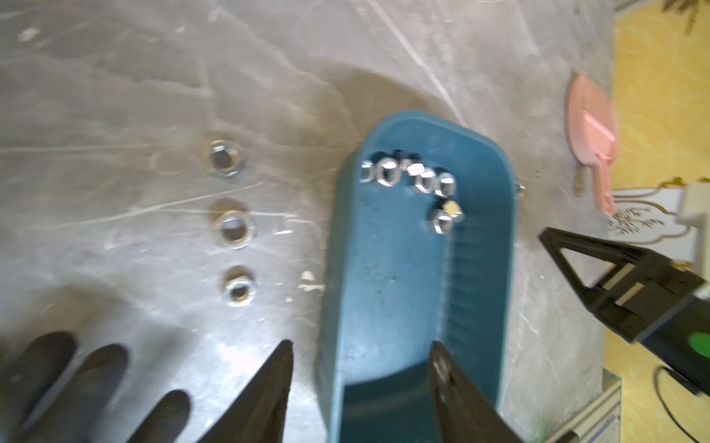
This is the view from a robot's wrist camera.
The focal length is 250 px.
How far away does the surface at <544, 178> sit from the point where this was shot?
36.3 centimeters.

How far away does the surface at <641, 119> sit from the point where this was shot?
49.3 centimeters.

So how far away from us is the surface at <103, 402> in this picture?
11.2 centimeters.

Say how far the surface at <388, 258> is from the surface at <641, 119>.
63.7 centimeters.

